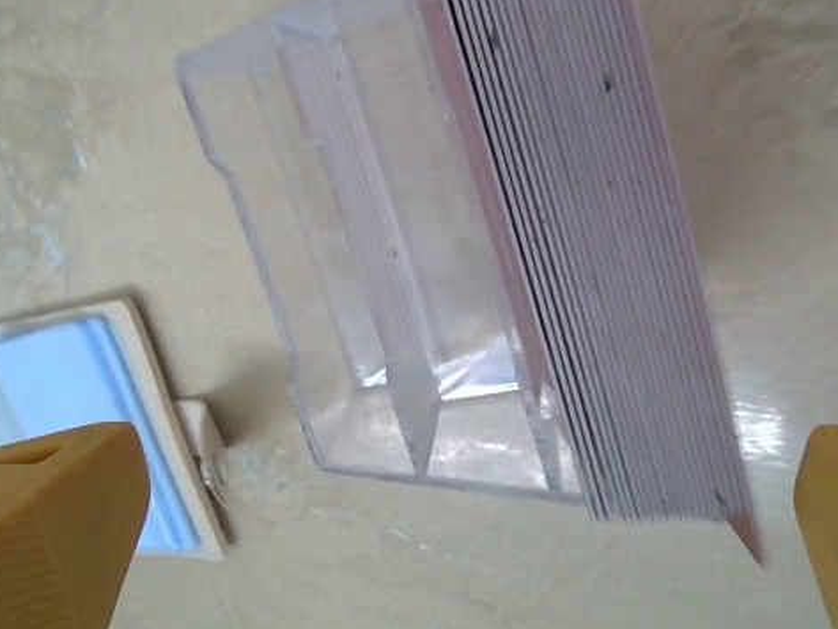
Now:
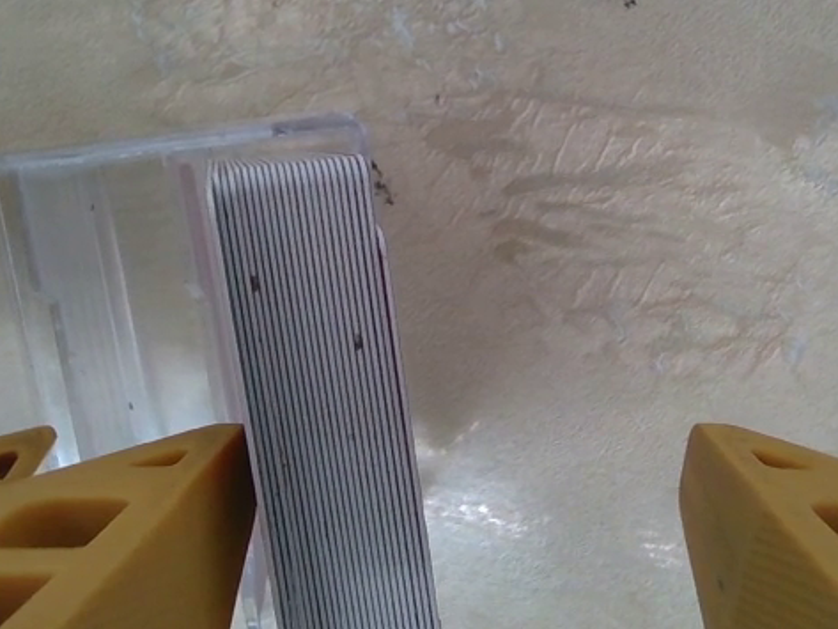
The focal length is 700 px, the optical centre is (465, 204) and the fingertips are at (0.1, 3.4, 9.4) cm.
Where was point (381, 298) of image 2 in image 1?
[629, 31]
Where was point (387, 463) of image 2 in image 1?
[652, 210]
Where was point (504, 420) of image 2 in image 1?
[757, 245]
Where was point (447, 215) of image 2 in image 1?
[675, 32]
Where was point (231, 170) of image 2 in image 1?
out of view
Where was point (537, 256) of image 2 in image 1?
[783, 57]
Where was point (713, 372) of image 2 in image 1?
out of view
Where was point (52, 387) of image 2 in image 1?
[328, 256]
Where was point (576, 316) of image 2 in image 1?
[836, 117]
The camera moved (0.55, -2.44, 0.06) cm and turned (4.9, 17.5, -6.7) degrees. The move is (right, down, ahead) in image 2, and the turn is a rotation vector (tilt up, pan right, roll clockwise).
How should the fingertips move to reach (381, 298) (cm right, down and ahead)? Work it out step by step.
Match in image 1: (629, 31)
Lens distortion: small
With the camera's turn undone = (629, 31) rotated by (-4.9, -17.5, 6.7) degrees = (426, 104)
Shift in y = 104 - 298 = -194 px
Pixels from centre = 104 - 204 = -100 px
Depth = (focal length × move down - pixels from centre × move ahead) / shift = (700 × (-2.44) - (-100) × 0.06) / (-194) = (-1708 - (-6)) / (-194) = -1702 / (-194) = 8.8 cm
Right of the camera = (x - centre x) × depth / focal length = (381 - 465) × 8.8 / 700 = -1.1 cm
Down from the camera = (y - centre y) × depth / focal length = (298 - 204) × 8.8 / 700 = 1.2 cm
Offset = (right, down, depth) - fingertips = (-1.1, 1.2, 8.8) - (0.1, 3.4, 9.4) = (-1.2, -2.2, -0.6) cm
Would the fingertips close on that exact spot? no
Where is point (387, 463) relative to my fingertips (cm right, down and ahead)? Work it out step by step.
Match in image 1: (652, 210)
Lens distortion: small
With the camera's turn undone = (652, 210) rotated by (-4.9, -17.5, 6.7) degrees = (429, 278)
Shift in y = 278 - 463 = -185 px
Pixels from centre = 278 - 204 = 74 px
Depth = (focal length × move down - pixels from centre × move ahead) / shift = (700 × (-2.44) - 74 × 0.06) / (-185) = (-1708 - 4.44) / (-185) = -1712.44 / (-185) = 9.3 cm
Right of the camera = (x - centre x) × depth / focal length = (387 - 465) × 9.3 / 700 = -1.0 cm
Down from the camera = (y - centre y) × depth / focal length = (463 - 204) × 9.3 / 700 = 3.4 cm
Offset = (right, down, depth) - fingertips = (-1.0, 3.4, 9.3) - (0.1, 3.4, 9.4) = (-1.1, 0.0, -0.1) cm
Would the fingertips close on that exact spot? yes
